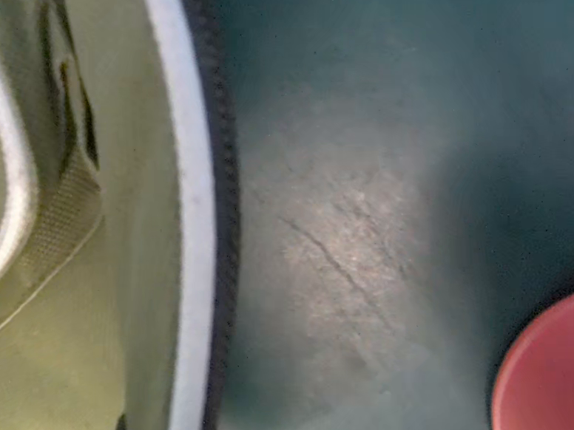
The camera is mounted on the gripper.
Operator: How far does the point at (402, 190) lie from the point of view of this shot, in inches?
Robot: Depth: 7.3 inches.
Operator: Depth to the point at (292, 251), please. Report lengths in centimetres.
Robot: 18.9 centimetres from the camera.
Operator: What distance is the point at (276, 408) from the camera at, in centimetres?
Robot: Depth: 20.9 centimetres.
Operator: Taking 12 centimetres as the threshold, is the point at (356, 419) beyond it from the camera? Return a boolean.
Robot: true
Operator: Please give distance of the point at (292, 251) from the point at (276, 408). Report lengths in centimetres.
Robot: I get 6.2 centimetres.
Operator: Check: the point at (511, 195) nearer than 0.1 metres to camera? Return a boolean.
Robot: false
